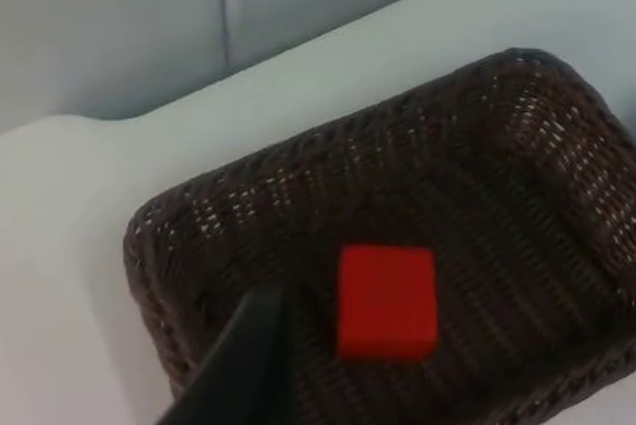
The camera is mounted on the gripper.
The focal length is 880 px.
width of the small red block (cm) = 5
range to the small red block (cm) = 46
